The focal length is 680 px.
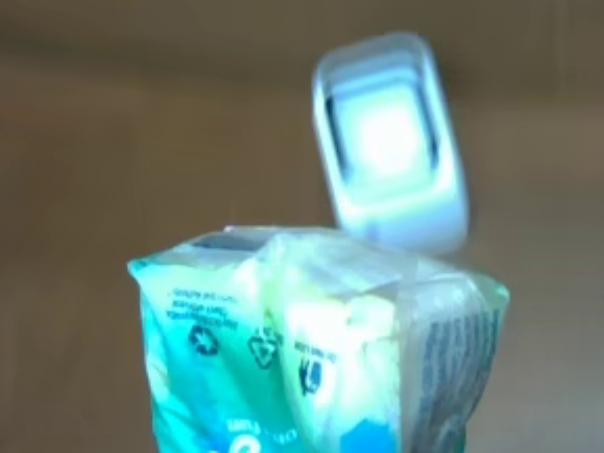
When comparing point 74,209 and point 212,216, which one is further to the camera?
point 74,209

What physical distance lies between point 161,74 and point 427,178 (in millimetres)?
327

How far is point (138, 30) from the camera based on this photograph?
2.096 ft

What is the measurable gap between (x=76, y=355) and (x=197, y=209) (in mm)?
152

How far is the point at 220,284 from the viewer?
0.104m

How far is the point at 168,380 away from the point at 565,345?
0.387m

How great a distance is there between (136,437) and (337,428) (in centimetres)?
46.1

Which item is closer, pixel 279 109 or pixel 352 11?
pixel 352 11

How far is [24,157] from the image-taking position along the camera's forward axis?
0.677m

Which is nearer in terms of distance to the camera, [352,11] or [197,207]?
[352,11]

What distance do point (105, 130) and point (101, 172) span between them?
0.152 ft

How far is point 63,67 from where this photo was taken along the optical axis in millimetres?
720

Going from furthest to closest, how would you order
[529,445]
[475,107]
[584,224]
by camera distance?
[475,107] → [584,224] → [529,445]

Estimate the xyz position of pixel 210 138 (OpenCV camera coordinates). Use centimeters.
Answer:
(-7.9, -7.6, 61.9)

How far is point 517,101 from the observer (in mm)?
540

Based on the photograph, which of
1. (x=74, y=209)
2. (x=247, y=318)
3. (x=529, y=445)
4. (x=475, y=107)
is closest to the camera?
(x=247, y=318)

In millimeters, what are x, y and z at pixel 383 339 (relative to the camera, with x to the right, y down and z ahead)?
(10, 13, 79)

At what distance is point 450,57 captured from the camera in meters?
0.539

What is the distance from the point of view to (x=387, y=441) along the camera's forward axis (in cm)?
7.8

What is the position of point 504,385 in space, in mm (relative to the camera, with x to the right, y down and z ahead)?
(136, 107, 438)

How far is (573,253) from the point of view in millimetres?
466

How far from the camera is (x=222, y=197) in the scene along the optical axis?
0.584m

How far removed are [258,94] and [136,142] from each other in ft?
0.391
